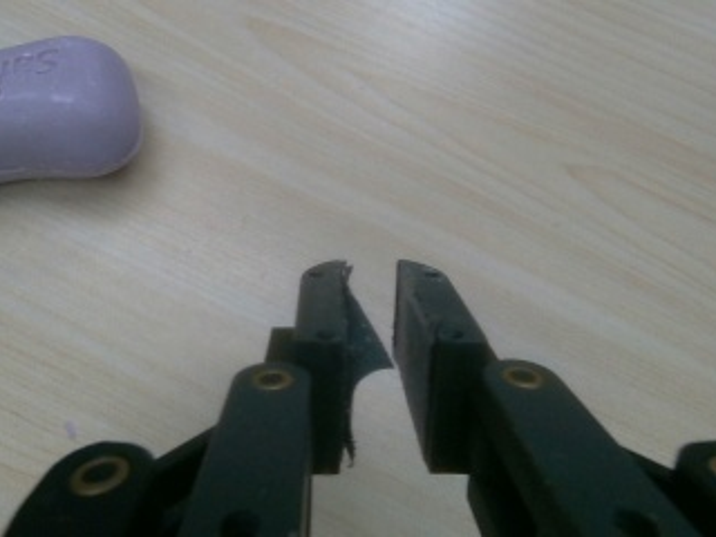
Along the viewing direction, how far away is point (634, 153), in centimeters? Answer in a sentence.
The z-distance from the camera to point (634, 153) is 21.4 centimeters.

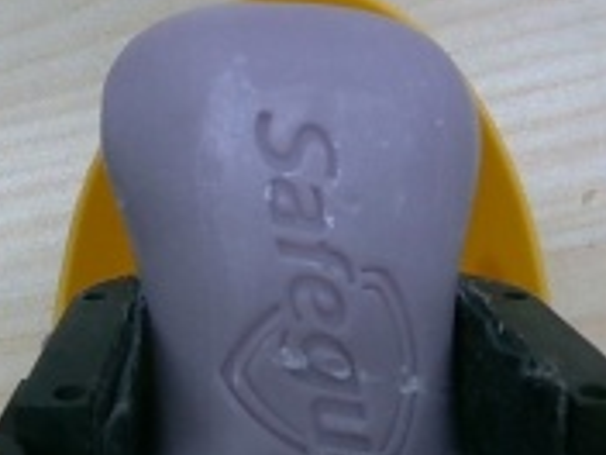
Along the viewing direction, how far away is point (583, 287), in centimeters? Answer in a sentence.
The z-distance from the camera to point (583, 287) is 17.2 centimeters.

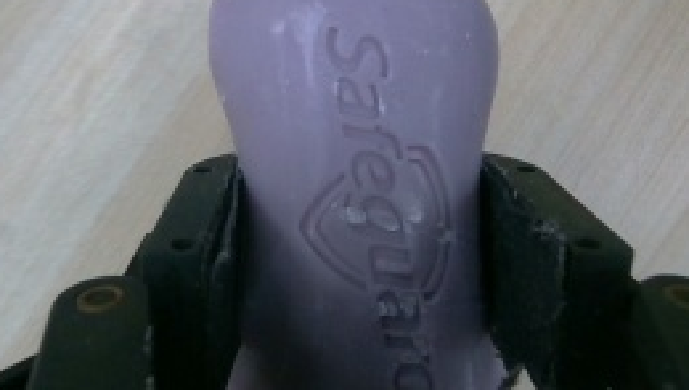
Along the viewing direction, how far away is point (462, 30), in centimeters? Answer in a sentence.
The z-distance from the camera to point (462, 30) is 7.4 centimeters.

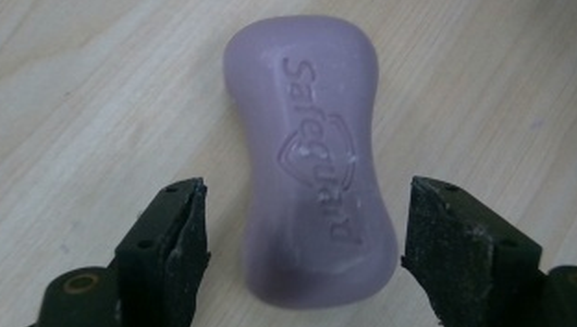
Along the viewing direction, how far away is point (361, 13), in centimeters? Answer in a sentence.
The z-distance from the camera to point (361, 13) is 16.2 centimeters.

